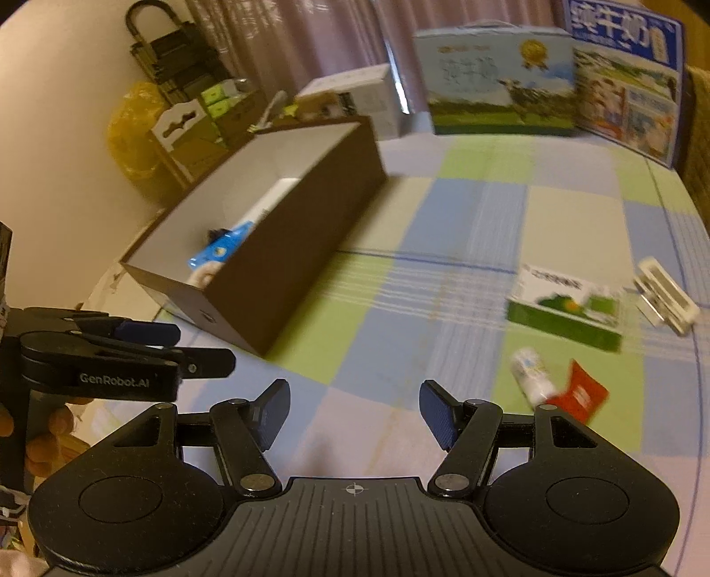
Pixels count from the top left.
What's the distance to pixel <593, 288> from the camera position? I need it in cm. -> 24.0 cm
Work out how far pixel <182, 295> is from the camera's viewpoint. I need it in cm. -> 30.4 cm
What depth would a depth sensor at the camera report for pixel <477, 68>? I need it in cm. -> 39.8 cm
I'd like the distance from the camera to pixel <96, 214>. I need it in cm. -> 118.9 cm
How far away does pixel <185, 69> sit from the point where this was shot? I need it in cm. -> 126.6 cm
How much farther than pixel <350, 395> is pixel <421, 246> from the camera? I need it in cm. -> 9.0 cm
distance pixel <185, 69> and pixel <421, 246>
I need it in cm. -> 178.7 cm
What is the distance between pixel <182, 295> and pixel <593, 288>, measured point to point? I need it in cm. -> 39.3 cm
